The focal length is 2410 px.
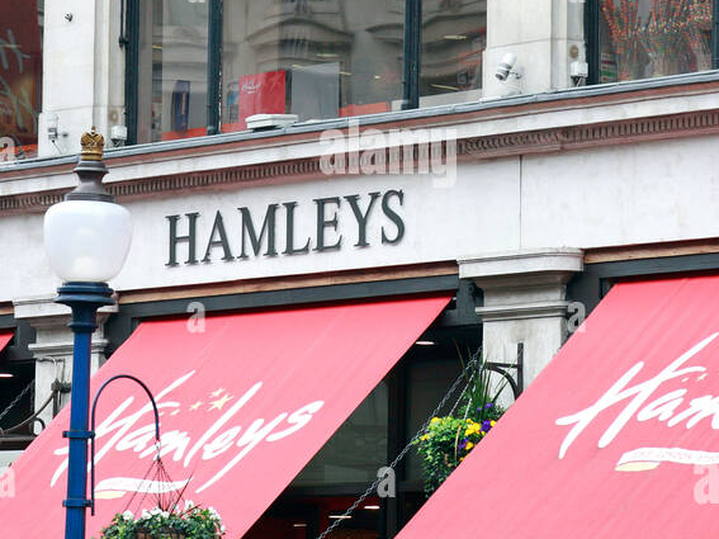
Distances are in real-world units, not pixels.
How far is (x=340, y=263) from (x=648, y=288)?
9.53 ft

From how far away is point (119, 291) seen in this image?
2149 centimetres

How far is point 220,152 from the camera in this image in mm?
20638

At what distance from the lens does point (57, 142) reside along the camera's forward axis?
2198 centimetres

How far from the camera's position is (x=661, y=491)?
650 inches

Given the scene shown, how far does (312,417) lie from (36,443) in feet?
10.9

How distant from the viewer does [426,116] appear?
19471mm

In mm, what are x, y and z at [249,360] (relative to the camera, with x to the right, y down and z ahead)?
(-914, 756, 20035)

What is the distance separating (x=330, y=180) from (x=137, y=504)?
313 cm

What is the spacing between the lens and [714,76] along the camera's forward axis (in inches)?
700

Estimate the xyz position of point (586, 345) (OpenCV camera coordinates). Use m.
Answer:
(1.71, 0.57, 18.17)

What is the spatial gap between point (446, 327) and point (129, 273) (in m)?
3.37

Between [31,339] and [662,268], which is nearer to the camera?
[662,268]

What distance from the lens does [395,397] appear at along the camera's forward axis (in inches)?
798

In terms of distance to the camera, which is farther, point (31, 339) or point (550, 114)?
point (31, 339)

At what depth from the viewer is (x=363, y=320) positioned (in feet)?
64.4

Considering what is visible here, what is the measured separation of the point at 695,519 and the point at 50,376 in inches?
296

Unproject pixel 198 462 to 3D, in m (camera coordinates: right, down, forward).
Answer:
(-1.28, 1.53, 19.23)

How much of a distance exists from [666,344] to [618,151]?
1.71 m

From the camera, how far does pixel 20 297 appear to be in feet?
72.1
